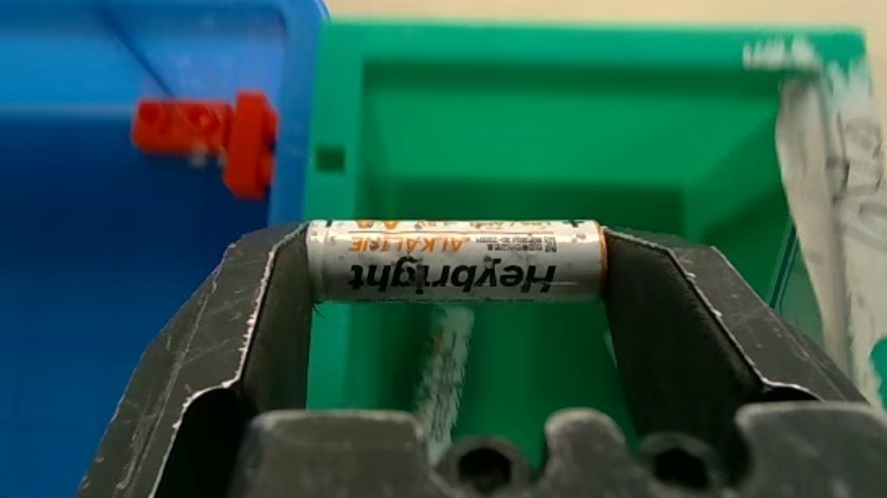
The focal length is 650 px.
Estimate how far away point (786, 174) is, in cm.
12.8
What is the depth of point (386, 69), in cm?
13.6
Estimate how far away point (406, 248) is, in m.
0.097
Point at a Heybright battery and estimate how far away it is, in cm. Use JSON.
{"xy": [458, 261], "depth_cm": 9.8}
